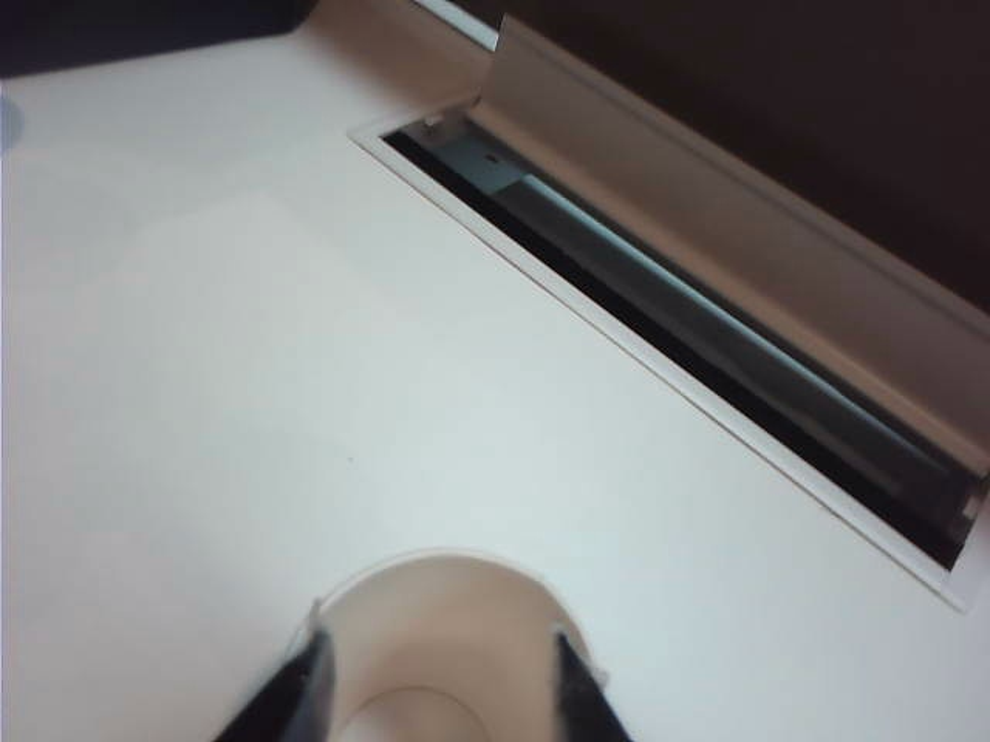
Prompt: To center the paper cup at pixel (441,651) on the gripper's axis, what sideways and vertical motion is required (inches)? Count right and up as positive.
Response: [-0.4, -3.9]

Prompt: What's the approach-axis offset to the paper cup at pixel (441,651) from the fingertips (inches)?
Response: 2.9

